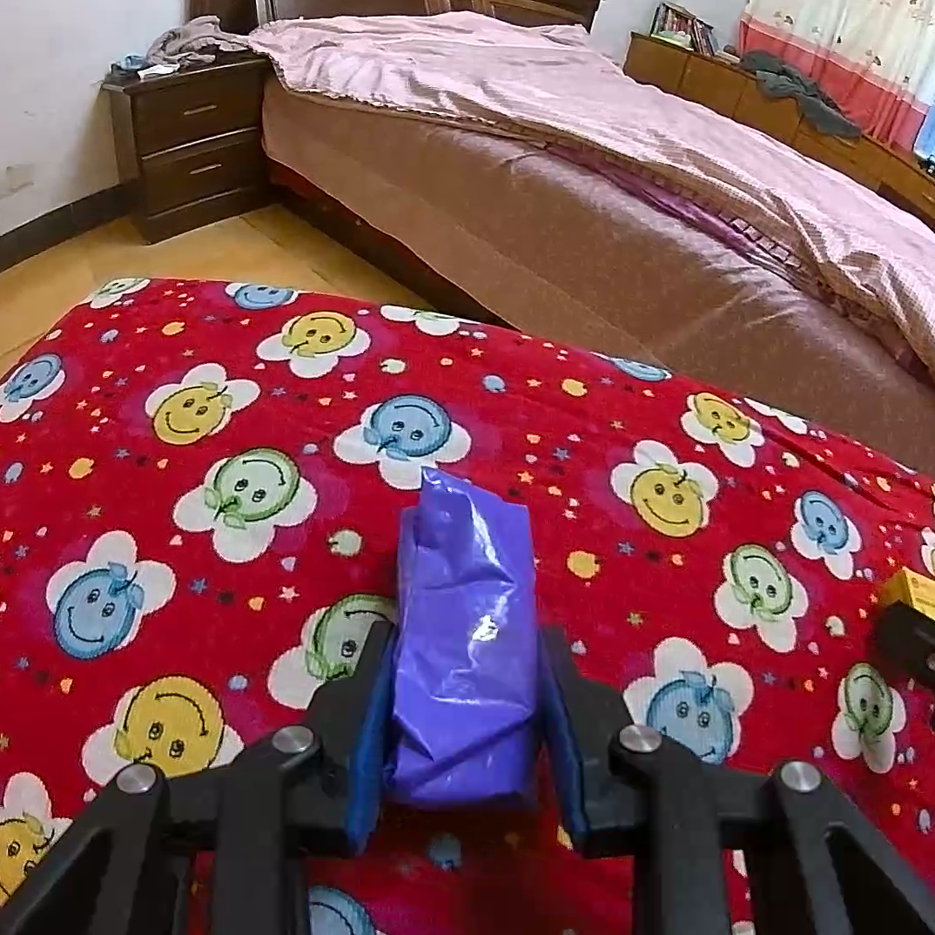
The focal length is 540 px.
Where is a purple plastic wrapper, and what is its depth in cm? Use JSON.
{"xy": [461, 662], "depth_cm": 10.0}
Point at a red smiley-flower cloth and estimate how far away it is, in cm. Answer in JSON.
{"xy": [131, 483], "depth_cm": 14.2}
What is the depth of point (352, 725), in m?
0.079
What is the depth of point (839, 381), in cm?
60.1
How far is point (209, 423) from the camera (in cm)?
16.0
